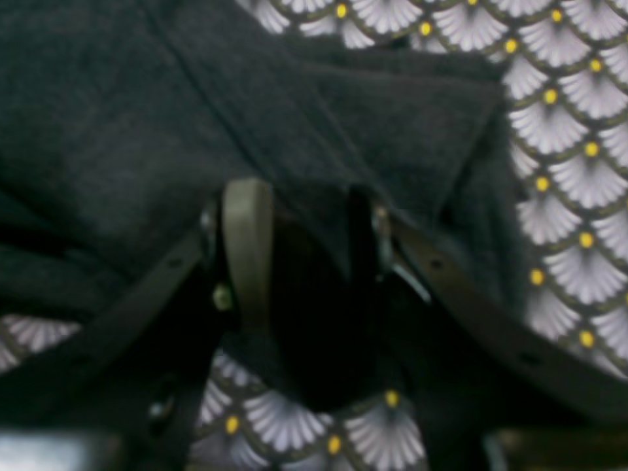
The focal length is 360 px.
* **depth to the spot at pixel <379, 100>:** 4.5 inches
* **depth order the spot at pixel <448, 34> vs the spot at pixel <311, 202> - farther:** the spot at pixel <448, 34>
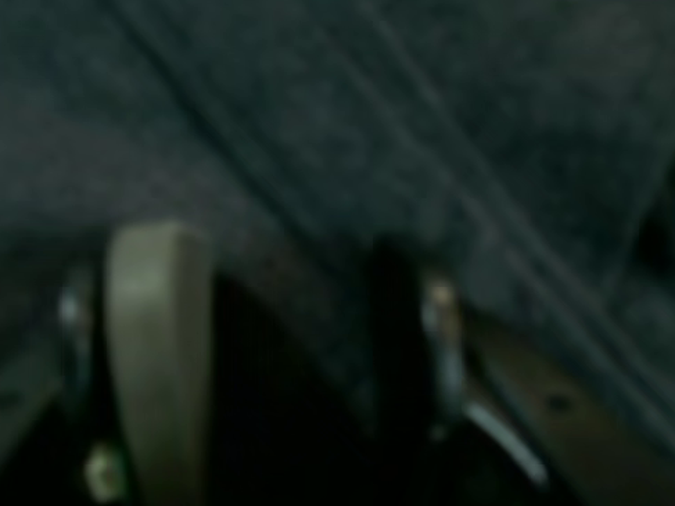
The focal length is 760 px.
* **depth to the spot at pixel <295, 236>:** 4.4 inches
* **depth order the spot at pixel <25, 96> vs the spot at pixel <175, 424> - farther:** the spot at pixel <25, 96>
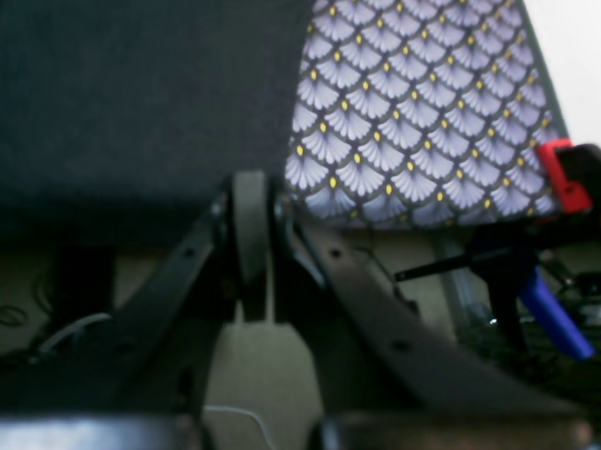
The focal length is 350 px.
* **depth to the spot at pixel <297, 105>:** 9.1 inches
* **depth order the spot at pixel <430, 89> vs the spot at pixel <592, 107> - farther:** the spot at pixel <592, 107>
